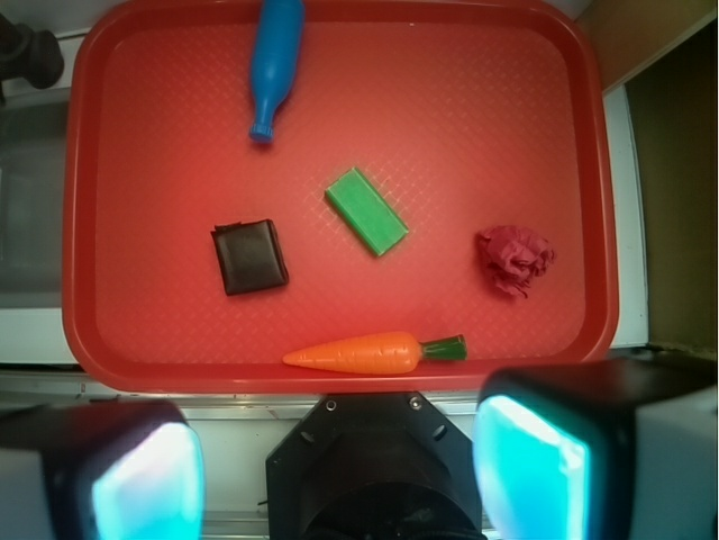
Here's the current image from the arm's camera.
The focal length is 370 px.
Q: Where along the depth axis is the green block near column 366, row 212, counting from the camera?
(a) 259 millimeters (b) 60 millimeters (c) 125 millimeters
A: (a) 259 millimeters
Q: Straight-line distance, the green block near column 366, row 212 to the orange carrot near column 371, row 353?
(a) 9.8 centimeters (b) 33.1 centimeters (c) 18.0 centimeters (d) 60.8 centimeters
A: (a) 9.8 centimeters
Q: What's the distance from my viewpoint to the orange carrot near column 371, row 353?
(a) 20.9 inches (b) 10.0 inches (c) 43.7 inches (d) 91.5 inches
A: (b) 10.0 inches
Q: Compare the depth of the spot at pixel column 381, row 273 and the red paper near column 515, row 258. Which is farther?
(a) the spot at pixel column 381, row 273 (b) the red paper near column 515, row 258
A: (a) the spot at pixel column 381, row 273
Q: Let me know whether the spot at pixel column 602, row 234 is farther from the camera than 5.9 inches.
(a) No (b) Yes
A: (b) Yes
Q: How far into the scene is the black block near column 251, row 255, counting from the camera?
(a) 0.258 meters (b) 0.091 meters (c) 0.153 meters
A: (a) 0.258 meters
